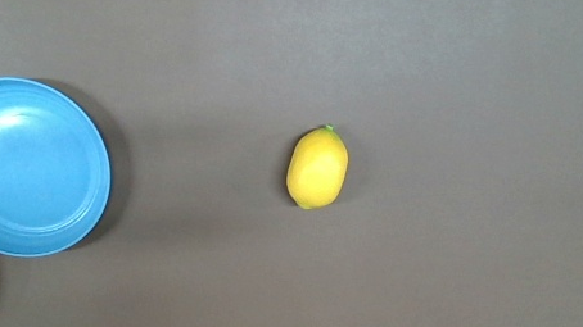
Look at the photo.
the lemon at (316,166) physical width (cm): 6.0
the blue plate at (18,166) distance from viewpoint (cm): 55.2
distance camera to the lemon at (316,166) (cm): 50.1
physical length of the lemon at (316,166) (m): 0.092
